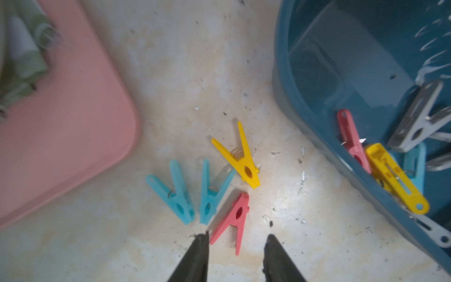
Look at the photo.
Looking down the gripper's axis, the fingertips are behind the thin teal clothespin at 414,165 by 0.052 metres.
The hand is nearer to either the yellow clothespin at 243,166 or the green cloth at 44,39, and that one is the yellow clothespin.
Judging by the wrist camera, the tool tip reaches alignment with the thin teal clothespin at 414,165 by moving up.
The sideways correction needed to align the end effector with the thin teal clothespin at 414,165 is 0.157 metres to the right.
